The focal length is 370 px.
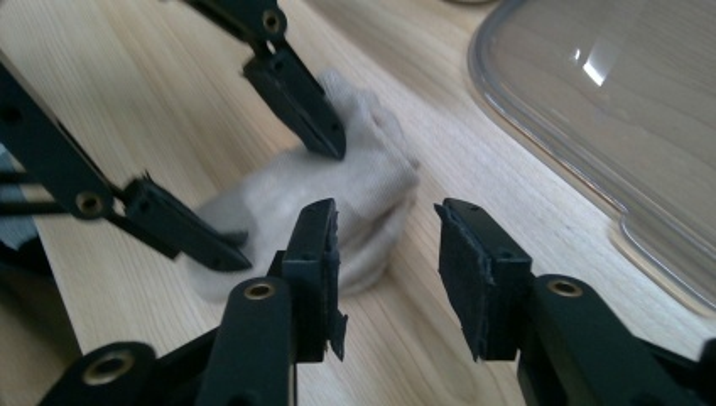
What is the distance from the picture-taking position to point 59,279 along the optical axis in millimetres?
166

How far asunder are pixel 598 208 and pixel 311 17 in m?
0.162

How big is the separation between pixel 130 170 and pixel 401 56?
143mm

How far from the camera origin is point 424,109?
0.162 meters

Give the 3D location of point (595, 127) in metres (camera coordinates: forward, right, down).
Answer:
(0.145, 0.094, -0.030)

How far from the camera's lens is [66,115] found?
0.202 meters

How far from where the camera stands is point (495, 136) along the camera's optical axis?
0.152 meters

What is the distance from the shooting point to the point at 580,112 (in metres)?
0.148

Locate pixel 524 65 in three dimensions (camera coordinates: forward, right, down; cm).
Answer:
(15.9, 7.3, -6.0)

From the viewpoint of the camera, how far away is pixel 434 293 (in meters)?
0.135

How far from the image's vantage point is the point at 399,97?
16.6 centimetres

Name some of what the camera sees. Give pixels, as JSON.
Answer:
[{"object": "clear lid", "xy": [608, 109]}]

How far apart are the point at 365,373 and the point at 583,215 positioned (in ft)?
0.322

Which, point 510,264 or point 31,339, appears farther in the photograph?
point 31,339

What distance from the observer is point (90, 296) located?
0.526 feet

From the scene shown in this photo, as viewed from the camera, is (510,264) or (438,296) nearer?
(510,264)

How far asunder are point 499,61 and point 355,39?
6.9cm

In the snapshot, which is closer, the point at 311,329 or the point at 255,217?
the point at 311,329
